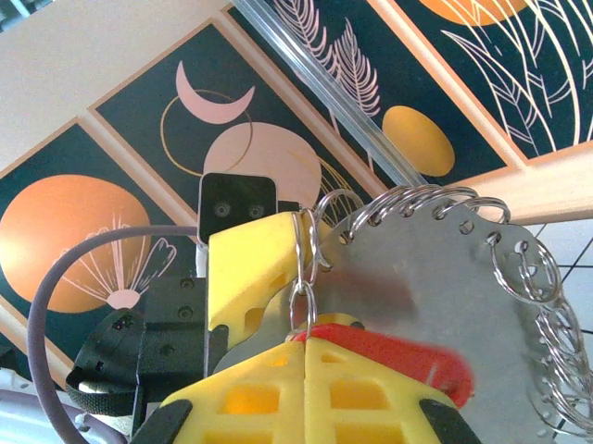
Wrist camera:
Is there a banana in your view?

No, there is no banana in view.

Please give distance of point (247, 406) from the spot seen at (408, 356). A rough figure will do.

About 5 cm apart.

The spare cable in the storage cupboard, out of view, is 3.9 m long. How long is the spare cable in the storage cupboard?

3.9 m

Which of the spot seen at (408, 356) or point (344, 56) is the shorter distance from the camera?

It's the spot seen at (408, 356).

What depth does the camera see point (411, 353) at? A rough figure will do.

The camera is 10 cm from point (411, 353).

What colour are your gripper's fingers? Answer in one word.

Yellow

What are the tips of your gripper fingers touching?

A thin metal ring

